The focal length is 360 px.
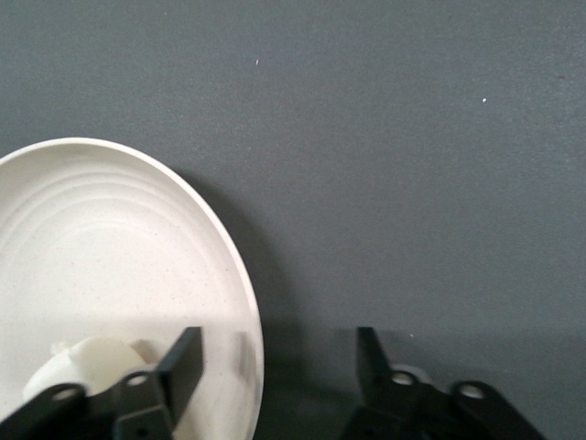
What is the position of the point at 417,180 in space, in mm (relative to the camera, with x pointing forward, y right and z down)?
(162, 56, -19)

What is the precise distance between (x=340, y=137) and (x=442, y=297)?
0.286 ft

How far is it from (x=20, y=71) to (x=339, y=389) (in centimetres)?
25.4

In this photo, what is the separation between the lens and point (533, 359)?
15.0 centimetres

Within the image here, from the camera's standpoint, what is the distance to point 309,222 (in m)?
0.172

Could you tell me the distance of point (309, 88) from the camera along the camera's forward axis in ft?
0.570

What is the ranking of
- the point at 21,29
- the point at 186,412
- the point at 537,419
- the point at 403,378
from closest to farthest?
1. the point at 403,378
2. the point at 537,419
3. the point at 186,412
4. the point at 21,29

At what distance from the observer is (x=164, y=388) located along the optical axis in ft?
0.389

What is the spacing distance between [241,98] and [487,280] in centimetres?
14.6

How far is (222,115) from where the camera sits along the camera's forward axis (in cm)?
18.3

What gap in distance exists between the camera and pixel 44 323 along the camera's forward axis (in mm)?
193

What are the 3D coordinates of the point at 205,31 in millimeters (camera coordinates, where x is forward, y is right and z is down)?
(186, -47, -100)

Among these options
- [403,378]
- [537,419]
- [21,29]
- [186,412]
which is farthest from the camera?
[21,29]

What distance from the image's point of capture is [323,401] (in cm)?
16.8

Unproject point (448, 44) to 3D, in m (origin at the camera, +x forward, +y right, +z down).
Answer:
(0.161, 0.070, -0.081)

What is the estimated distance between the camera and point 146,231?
0.600 ft

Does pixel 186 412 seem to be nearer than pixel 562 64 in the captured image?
No

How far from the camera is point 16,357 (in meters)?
0.194

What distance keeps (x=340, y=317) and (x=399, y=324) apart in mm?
27

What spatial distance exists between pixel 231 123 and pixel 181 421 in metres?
0.150

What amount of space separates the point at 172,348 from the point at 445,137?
0.482ft

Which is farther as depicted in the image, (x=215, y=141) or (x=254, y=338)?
(x=215, y=141)
